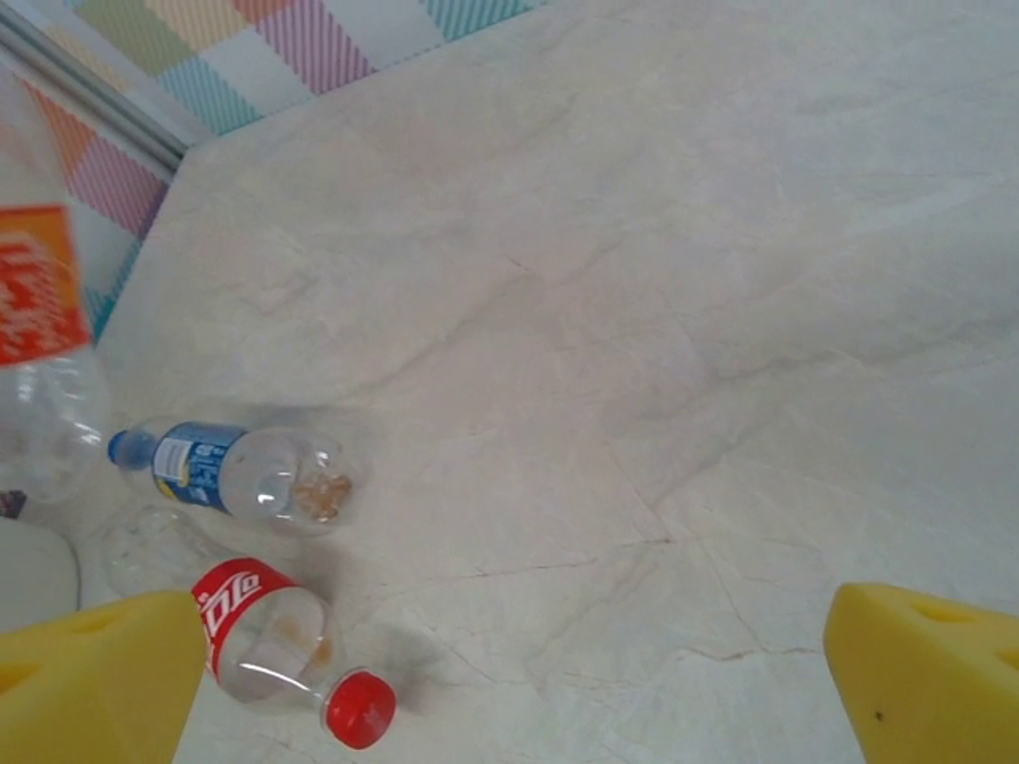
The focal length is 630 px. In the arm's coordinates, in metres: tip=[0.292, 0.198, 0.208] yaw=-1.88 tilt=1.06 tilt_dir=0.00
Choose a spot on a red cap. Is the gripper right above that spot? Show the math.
Red cap: pixel (362, 701)
Where the gripper would land: (750, 692)
Offset right in the image ≈ -0.161 m
Offset up in the image ≈ 0.000 m
Image right, in the arm's axes = (cos(yaw), sin(yaw)) = (cos(-1.88), sin(-1.88)) = (-0.304, -0.953)
Image up, in the arm's axes = (-sin(yaw), cos(yaw)) = (0.953, -0.304)
Move = offset right × image right + offset up × image up = -0.161 × (-0.304, -0.953) + 0.000 × (0.953, -0.304) = (0.049, 0.153) m
Target = tip + move = (0.292, 0.198) + (0.049, 0.153) = (0.341, 0.351) m
Distance to move = √(0.049² + 0.153²) = 0.161 m
Lined up (within 0.02 m)? 0.161 ≥ 0.02, so no
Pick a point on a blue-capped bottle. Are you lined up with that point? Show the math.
Blue-capped bottle: pixel (277, 476)
Where the gripper would land: (750, 692)
Offset right in the image ≈ -0.222 m
Offset up in the image ≈ 0.114 m
Image right, in the arm's axes = (cos(yaw), sin(yaw)) = (cos(-1.88), sin(-1.88)) = (-0.304, -0.953)
Image up, in the arm's axes = (-sin(yaw), cos(yaw)) = (0.953, -0.304)
Move = offset right × image right + offset up × image up = -0.222 × (-0.304, -0.953) + 0.114 × (0.953, -0.304) = (0.176, 0.177) m
Target = tip + move = (0.292, 0.198) + (0.176, 0.177) = (0.468, 0.375) m
Distance to move = √(0.176² + 0.177²) = 0.250 m
Lined up (within 0.02 m)? 0.250 ≥ 0.02, so no
